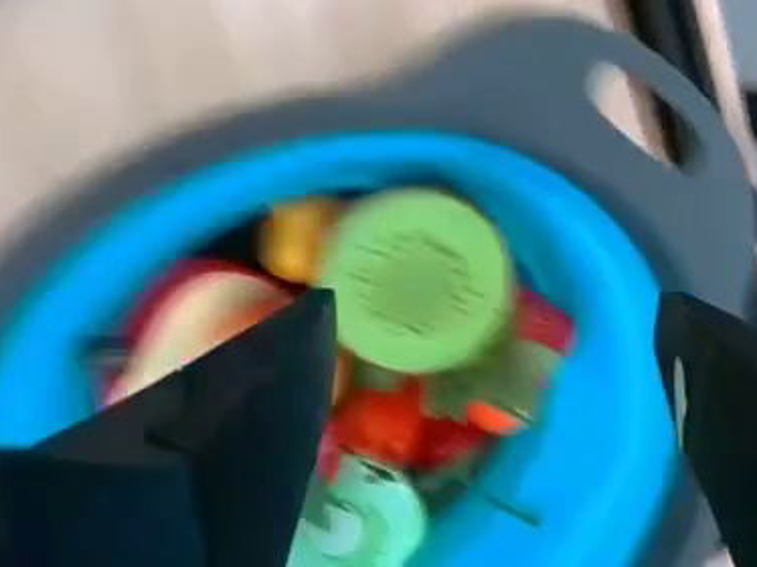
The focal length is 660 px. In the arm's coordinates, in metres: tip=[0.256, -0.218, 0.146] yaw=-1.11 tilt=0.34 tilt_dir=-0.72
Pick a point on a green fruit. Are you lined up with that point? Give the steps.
Green fruit: at (413, 278)
Where the gripper would land: (414, 236)
Offset right in the picture ≈ 0.000 m
Offset up in the picture ≈ -0.011 m
Picture right, in the arm's axes = (cos(yaw), sin(yaw)) = (cos(-1.11), sin(-1.11)) = (0.445, -0.896)
Picture up, in the arm's axes = (-sin(yaw), cos(yaw)) = (0.896, 0.445)
Move = offset right * picture right + offset up * picture up = 0.000 * (0.445, -0.896) + (-0.011) * (0.896, 0.445) = (-0.010, -0.005) m
New position = tip + move = (0.256, -0.218) + (-0.010, -0.005) = (0.246, -0.223) m
Length of the move = sqrt((-0.010)^2 + (-0.005)^2) = 0.011 m
Lined up (within 0.02 m)? 0.011 < 0.02, so yes
